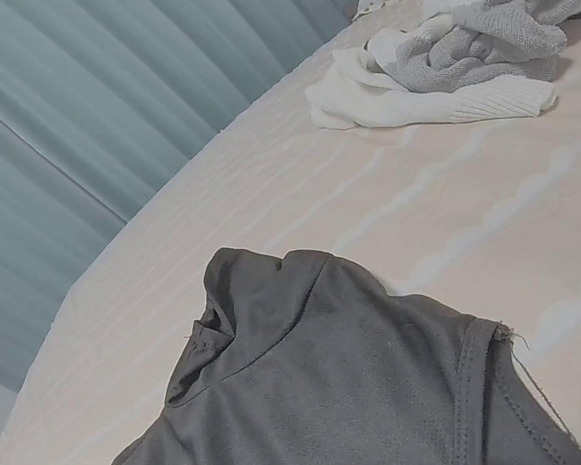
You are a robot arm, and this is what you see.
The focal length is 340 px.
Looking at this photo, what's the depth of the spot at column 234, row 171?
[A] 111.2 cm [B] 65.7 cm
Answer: [B] 65.7 cm
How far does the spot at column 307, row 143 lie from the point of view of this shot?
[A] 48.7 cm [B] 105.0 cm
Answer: [A] 48.7 cm
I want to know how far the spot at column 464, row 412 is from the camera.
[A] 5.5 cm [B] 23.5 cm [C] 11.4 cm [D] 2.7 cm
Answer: [C] 11.4 cm
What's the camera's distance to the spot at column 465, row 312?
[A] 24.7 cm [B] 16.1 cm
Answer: [B] 16.1 cm
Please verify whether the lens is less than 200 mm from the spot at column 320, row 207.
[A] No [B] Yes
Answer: [A] No
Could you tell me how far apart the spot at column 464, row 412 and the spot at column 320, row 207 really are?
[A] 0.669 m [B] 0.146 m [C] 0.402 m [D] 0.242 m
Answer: [D] 0.242 m
